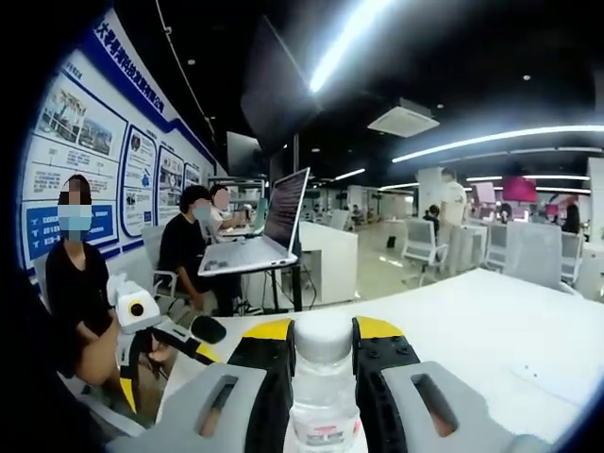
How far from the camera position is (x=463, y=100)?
201.5cm

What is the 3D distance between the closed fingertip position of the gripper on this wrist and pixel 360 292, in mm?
2425

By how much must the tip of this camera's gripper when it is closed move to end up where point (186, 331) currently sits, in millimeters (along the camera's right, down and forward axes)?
(-221, 101, 98)

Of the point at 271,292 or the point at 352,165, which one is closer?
the point at 271,292

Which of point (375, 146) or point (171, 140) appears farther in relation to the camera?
point (375, 146)

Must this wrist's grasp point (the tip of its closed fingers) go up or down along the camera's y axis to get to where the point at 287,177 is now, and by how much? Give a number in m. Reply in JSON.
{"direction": "up", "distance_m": 0.233}

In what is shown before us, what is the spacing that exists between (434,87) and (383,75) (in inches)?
30.31

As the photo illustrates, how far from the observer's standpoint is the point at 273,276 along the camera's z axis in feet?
5.014

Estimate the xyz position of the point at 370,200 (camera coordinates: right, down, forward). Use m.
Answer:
(1.296, -0.791, 5.288)

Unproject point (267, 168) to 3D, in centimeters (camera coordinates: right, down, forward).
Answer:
(-44.3, -49.5, 152.4)

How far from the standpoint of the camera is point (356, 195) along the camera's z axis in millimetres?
5256

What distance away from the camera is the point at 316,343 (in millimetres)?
93

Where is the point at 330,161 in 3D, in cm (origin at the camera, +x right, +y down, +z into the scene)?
(22.6, -184.7, 524.0)

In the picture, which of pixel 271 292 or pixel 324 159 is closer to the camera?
pixel 271 292

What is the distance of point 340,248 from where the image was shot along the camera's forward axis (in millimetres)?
1994

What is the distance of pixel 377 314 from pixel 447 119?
12.471 ft

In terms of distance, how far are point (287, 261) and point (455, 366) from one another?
462 millimetres

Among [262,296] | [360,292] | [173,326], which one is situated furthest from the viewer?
[360,292]

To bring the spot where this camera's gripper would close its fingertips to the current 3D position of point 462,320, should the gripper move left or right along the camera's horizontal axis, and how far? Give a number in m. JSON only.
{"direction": "right", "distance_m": 0.360}

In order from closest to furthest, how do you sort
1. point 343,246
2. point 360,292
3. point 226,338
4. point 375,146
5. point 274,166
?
point 226,338, point 274,166, point 343,246, point 360,292, point 375,146

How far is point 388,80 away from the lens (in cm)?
208.6

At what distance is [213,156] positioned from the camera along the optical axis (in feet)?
14.638

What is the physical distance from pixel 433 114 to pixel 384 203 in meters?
2.920

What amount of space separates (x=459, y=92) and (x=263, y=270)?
3.311 meters

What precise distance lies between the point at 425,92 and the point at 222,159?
198.51 inches

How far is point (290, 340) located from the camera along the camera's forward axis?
8.9cm

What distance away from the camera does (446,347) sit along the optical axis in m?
0.309
